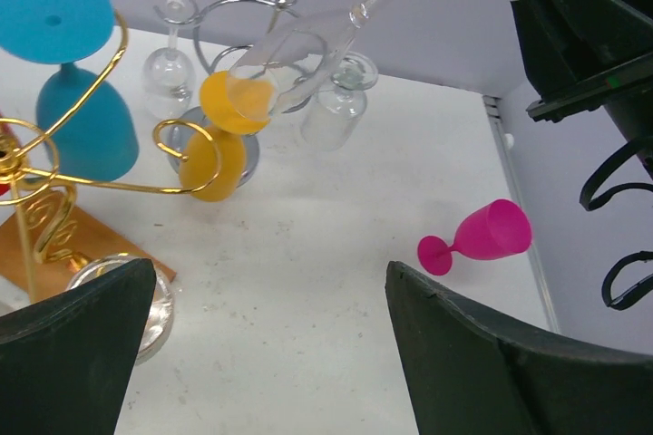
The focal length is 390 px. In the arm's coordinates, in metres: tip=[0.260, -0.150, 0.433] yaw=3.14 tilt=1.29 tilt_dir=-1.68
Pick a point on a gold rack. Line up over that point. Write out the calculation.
Gold rack: at (0, 156)
Where the gripper would land: (173, 348)
Error right in the image: about -0.135 m
Error up in the image: about 0.081 m
Image right, in the arm's axes = (cos(yaw), sin(yaw)) = (cos(3.14), sin(3.14)) = (-1.000, 0.002)
Image up, in the arm's axes = (-sin(yaw), cos(yaw)) = (-0.002, -1.000)
Move = error right * image right + error up * image up = -0.135 * (-1.000, 0.002) + 0.081 * (-0.002, -1.000) = (0.135, -0.081) m
New position = tip + move = (0.260, -0.150) + (0.135, -0.081) = (0.395, -0.231) m
Distance to move = sqrt(0.135^2 + (-0.081)^2) = 0.157 m
Lined up before the move (within 0.02 m)? 0.157 >= 0.02, so no
